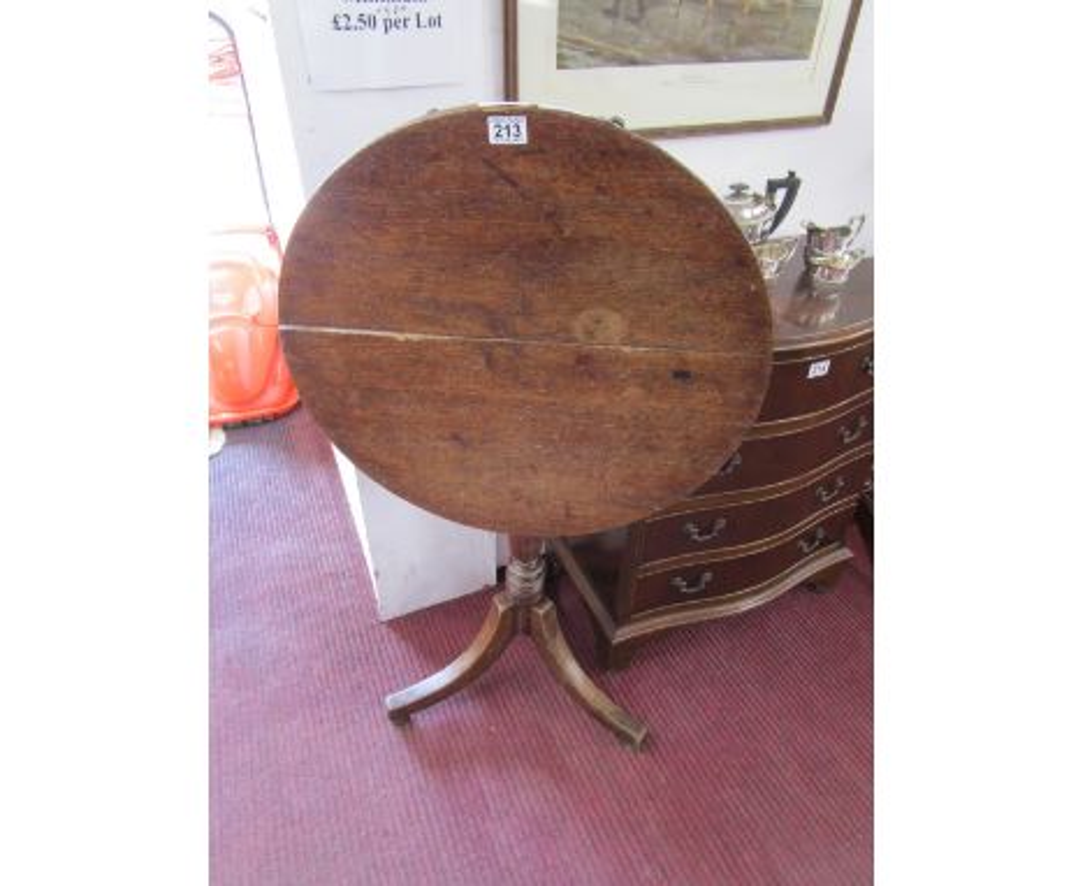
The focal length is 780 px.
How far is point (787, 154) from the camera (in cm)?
191.9
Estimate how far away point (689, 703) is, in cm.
181.4
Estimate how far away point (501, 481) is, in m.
1.23
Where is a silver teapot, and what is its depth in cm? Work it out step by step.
Location: (761, 207)
Endpoints: (736, 221), (800, 182)
Size in pixels = sqrt((800 - 736)**2 + (221 - 182)**2) = 75 px
Real size ~ 14.4 cm
Distance = focal length * real size / size in pixels = 780 * 14.4 / 75 = 149.8 cm
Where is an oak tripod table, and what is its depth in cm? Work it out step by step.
Location: (527, 342)
Endpoints: (467, 110), (634, 745)
Size in pixels = sqrt((634 - 467)**2 + (745 - 110)**2) = 657 px
Real size ~ 93.1 cm
Distance = focal length * real size / size in pixels = 780 * 93.1 / 657 = 110.5 cm
